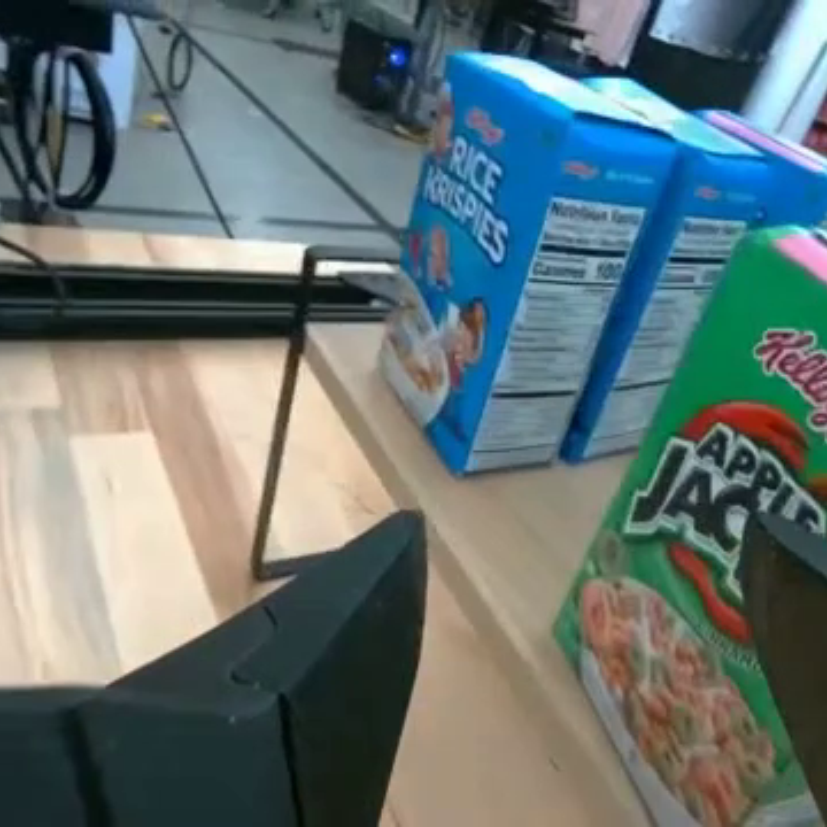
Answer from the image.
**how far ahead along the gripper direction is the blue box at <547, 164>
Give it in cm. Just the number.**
12.5

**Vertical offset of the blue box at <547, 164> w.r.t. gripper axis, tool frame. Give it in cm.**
up by 4.9

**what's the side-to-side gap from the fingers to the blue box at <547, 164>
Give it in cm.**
left by 0.3

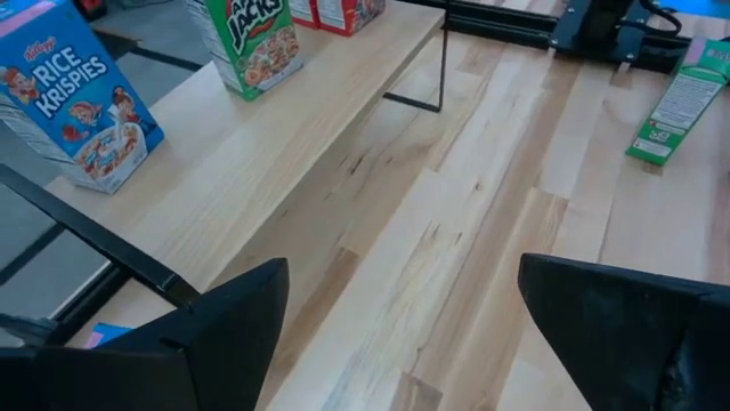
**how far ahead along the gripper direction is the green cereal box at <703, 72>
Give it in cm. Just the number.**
29.0

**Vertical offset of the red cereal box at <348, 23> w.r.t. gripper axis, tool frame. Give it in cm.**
up by 10.8

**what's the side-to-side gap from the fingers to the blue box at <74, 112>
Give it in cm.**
left by 21.4

